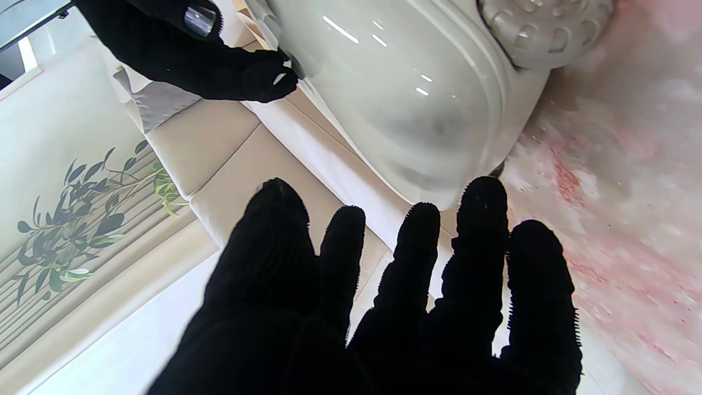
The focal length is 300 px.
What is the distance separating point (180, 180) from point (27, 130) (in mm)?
510

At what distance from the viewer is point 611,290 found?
0.929ft

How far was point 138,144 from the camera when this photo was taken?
2.221ft

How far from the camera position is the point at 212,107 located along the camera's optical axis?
68.8cm

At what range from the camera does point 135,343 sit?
511mm

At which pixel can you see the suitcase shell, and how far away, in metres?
[406, 105], 0.164 metres

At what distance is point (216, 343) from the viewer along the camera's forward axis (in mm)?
53

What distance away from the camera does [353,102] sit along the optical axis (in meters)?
0.196

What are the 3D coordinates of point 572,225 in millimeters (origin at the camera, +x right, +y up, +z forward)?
(197, -21, 270)

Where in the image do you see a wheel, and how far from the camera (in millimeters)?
[542,27], 125 millimeters

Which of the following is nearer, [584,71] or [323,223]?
[584,71]

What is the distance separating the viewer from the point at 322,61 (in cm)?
18.9

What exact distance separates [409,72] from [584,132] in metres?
0.135

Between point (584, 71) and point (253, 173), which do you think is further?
point (253, 173)

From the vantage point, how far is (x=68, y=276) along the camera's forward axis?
22.47 inches

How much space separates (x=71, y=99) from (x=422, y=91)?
1.019 meters

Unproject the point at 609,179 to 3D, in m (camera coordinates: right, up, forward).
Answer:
(0.175, 0.016, 0.205)

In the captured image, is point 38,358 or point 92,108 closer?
point 38,358

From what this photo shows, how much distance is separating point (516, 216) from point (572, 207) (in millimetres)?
88
